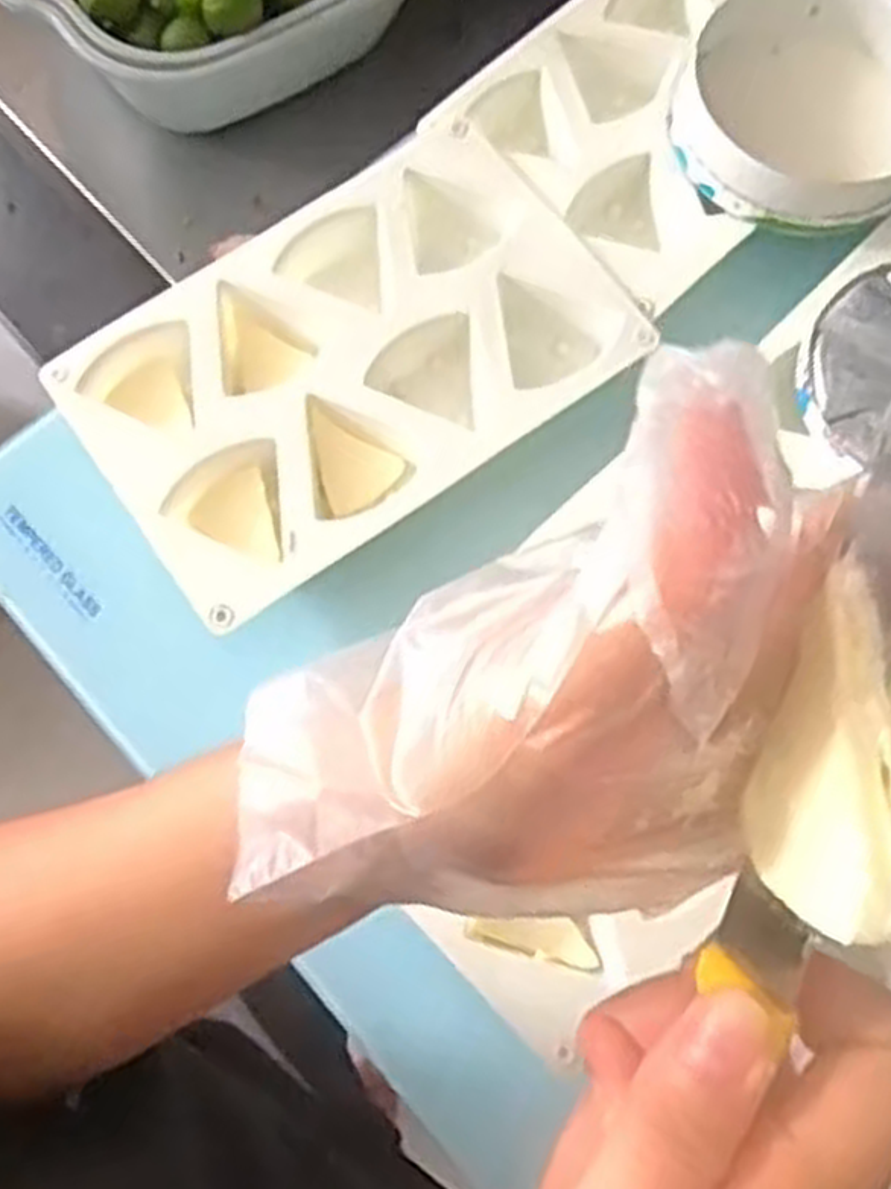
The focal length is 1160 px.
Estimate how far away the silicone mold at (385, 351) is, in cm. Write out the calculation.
Edge pixels: (129, 513), (566, 223)
True size: about 22.8 cm
Size in pixels = sqrt((566 - 129)^2 + (513 - 223)^2) = 524 px
Distance from the camera = focal length * true size / size in pixels = 1160 * 22.8 / 524 = 50.5 cm
